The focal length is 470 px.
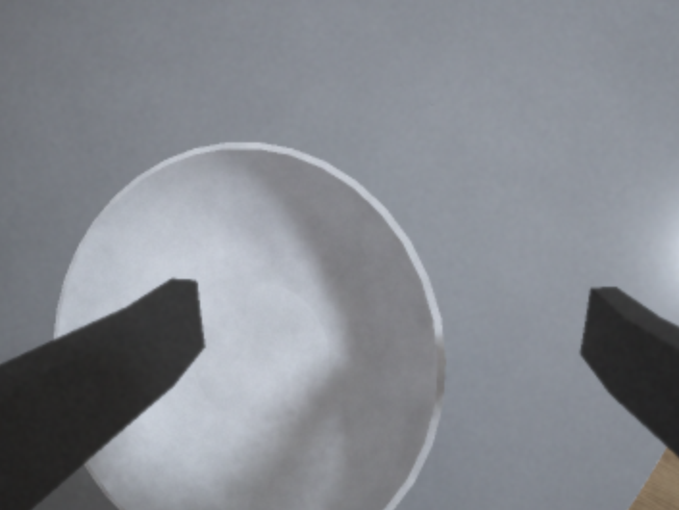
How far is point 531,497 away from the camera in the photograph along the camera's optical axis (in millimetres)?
202

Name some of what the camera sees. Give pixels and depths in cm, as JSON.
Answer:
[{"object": "bowl", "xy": [279, 360], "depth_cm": 23.7}]

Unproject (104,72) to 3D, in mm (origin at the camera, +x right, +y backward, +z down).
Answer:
(-180, -309, -131)

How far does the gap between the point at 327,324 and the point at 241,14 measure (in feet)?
0.705

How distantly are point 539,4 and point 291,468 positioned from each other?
304 mm

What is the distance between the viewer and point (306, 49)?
0.900 feet

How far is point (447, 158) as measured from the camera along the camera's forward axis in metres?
0.243

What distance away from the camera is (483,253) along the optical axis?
23.0cm

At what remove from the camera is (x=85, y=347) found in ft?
0.279

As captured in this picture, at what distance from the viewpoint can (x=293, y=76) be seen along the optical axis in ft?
0.893

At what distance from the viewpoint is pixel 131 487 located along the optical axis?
20.1 centimetres

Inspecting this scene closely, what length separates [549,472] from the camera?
203mm

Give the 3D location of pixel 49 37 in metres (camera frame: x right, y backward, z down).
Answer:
(-0.265, -0.337, -0.183)
